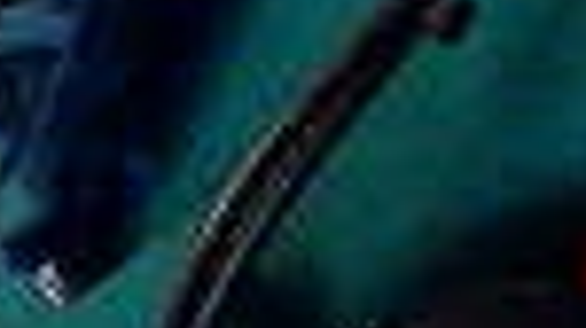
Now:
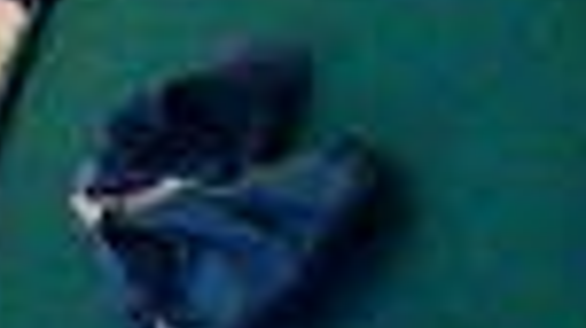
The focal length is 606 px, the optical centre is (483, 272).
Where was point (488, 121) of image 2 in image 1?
out of view
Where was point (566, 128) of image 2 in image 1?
out of view
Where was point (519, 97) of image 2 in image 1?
out of view
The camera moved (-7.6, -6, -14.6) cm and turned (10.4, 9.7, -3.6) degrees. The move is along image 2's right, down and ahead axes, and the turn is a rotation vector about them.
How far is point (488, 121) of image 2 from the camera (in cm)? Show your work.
Match in image 1: out of view, so can't triangulate
Estimated depth ~ 36.6 cm
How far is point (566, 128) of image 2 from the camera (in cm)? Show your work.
Match in image 1: out of view, so can't triangulate
Estimated depth ~ 33.6 cm
